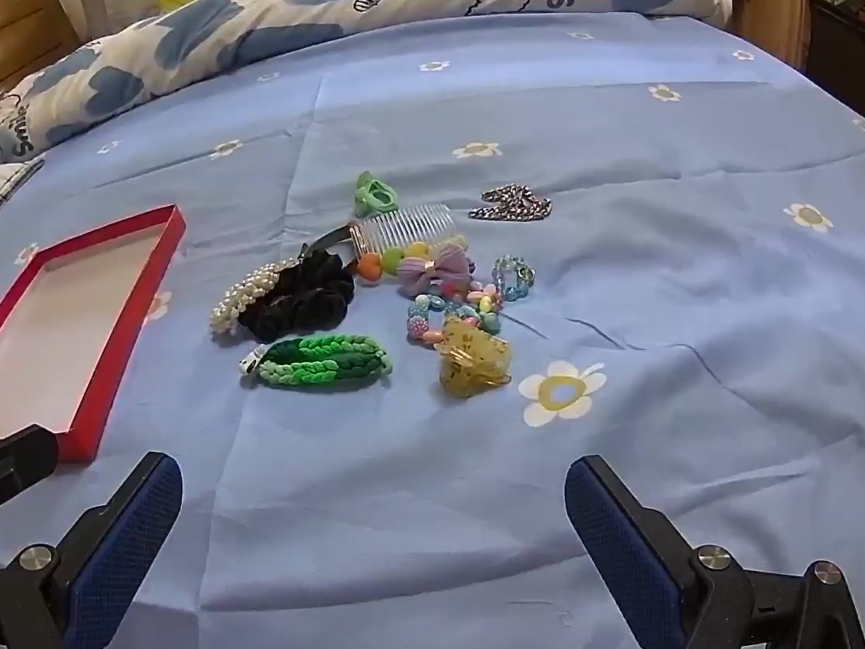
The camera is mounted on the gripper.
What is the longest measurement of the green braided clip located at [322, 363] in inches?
3.5
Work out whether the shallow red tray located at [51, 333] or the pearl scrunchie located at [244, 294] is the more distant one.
shallow red tray
